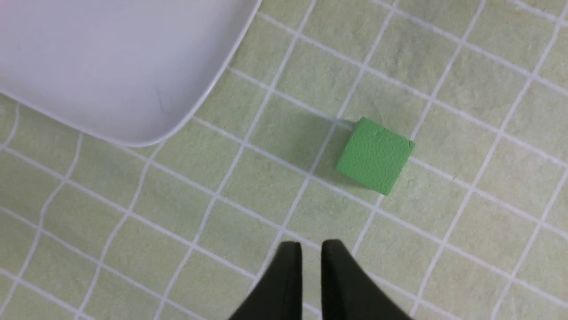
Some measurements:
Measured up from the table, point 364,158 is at three centimetres.
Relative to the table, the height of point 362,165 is three centimetres.
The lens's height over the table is twenty-seven centimetres.
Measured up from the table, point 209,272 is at zero centimetres.
